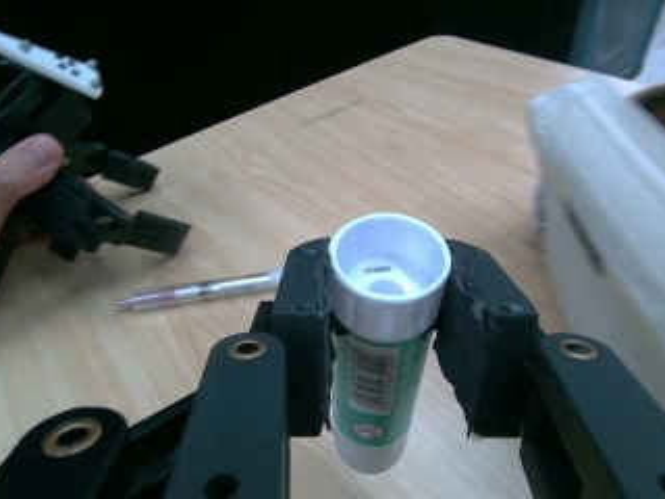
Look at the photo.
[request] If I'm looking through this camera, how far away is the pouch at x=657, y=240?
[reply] 141 millimetres
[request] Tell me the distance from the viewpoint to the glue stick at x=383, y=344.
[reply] 91 millimetres
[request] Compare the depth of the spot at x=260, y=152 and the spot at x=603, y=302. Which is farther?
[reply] the spot at x=260, y=152
